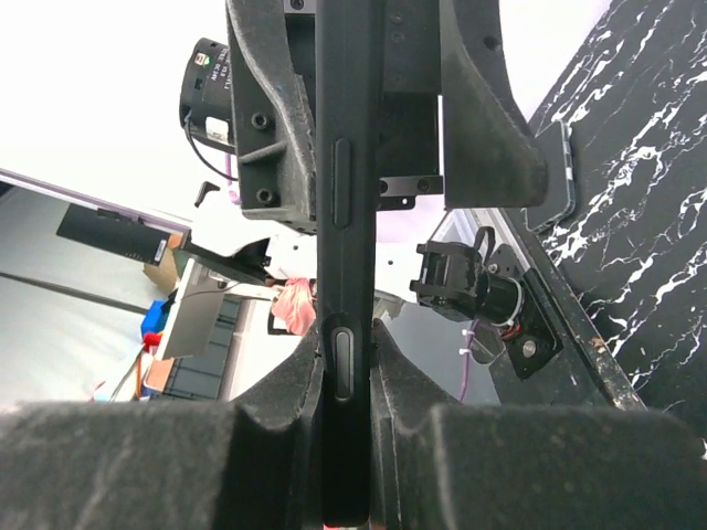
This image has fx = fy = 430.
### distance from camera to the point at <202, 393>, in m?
~2.379 metres

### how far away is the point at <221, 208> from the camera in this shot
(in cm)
~45.4 centimetres

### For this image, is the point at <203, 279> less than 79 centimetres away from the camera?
no

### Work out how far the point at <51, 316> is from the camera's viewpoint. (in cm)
~276.9 centimetres

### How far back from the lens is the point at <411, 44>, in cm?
~18.5 centimetres

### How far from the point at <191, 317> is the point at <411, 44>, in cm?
~93.6 centimetres

